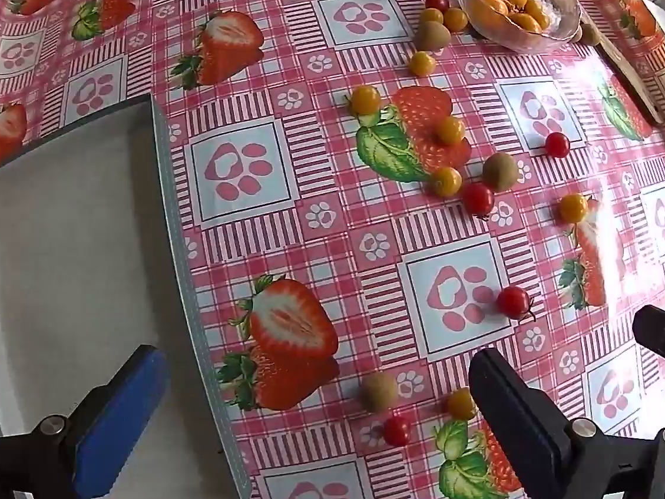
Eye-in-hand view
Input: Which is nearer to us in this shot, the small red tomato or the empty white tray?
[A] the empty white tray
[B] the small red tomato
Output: B
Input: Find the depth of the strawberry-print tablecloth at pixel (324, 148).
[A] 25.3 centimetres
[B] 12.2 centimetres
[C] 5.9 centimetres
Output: A
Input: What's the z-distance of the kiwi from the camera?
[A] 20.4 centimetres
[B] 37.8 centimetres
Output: A
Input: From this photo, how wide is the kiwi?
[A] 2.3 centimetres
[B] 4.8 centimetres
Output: A
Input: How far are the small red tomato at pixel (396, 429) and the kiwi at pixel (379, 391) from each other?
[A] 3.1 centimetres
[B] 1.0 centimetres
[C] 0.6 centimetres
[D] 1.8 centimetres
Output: A
